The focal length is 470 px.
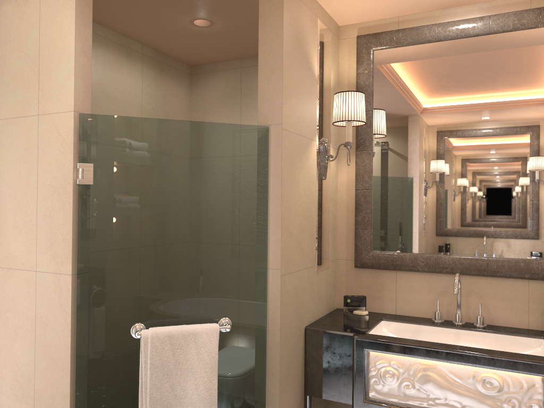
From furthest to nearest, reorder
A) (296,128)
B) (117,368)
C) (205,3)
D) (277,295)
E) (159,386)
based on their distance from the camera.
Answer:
(117,368) > (205,3) > (296,128) > (277,295) > (159,386)

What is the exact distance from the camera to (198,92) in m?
3.54

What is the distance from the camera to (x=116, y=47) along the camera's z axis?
9.44 feet

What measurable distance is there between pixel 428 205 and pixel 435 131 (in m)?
0.39

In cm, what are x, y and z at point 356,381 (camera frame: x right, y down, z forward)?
(38, 80, 212)

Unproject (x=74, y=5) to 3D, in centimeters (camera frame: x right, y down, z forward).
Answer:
(-77, -77, 183)

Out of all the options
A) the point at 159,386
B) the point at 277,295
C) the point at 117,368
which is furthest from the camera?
the point at 117,368

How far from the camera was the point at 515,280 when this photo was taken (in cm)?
233

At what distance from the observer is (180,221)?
17.0ft

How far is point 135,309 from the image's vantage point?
481 cm

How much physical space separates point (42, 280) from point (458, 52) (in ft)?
7.38

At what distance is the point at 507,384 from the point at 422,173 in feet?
3.59

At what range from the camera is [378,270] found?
2633mm

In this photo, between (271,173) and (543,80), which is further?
(543,80)

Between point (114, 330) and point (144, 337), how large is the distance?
10.4 ft

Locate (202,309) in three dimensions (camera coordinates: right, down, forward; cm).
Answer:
(-72, 110, 488)

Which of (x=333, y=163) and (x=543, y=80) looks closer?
(x=543, y=80)

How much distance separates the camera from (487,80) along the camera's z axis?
2.38 m

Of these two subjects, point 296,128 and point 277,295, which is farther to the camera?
point 296,128

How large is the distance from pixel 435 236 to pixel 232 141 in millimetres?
3212

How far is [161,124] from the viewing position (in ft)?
17.6

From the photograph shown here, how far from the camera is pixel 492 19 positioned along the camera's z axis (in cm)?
236

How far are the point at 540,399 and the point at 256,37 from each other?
2.41 metres
